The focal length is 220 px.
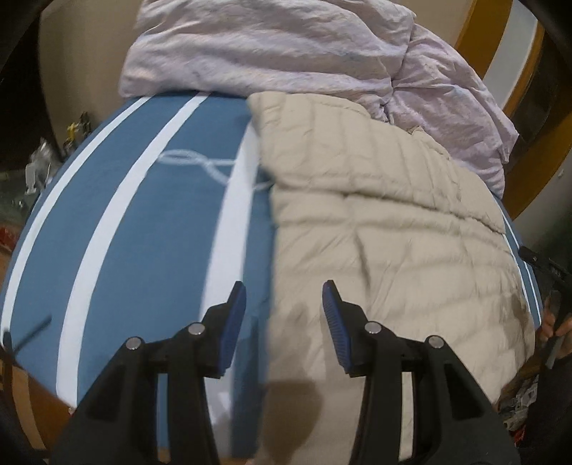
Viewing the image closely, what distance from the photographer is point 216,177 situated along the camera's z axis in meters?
0.237

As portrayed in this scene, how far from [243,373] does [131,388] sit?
108 millimetres

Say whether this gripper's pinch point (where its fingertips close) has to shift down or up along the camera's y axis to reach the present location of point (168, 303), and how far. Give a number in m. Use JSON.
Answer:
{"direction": "down", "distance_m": 0.021}

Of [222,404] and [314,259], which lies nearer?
[222,404]

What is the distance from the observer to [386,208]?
22.8cm

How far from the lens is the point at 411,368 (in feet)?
0.202

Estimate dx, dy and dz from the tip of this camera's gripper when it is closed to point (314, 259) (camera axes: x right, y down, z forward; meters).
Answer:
(0.024, -0.014, 0.043)

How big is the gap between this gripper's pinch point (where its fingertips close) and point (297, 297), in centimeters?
2.3

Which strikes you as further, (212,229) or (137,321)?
(212,229)

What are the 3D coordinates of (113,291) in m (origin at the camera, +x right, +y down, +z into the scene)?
(-0.147, 0.049, 0.140)

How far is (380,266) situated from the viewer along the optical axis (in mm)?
185

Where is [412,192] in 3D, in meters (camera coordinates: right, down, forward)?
(0.161, -0.051, 0.242)

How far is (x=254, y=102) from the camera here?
26.9 centimetres

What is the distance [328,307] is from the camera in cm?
10.8

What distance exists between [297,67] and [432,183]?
340mm

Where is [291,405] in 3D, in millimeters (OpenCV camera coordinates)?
(4, 110, 109)

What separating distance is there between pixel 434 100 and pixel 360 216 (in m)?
0.461

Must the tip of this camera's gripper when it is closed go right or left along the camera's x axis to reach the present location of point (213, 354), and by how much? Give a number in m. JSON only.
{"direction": "left", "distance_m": 0.025}

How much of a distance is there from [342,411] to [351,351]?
0.314ft

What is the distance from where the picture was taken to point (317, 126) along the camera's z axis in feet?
0.853

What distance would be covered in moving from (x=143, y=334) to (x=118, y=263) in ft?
0.231

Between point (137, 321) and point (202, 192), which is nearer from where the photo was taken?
point (137, 321)

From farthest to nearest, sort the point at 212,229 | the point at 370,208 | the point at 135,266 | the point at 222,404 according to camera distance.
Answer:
the point at 370,208, the point at 212,229, the point at 135,266, the point at 222,404

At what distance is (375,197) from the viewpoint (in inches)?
9.15

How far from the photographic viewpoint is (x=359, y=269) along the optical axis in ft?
0.583

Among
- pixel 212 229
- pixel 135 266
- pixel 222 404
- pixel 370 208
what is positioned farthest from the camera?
pixel 370 208

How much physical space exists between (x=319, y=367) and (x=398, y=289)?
0.335 ft
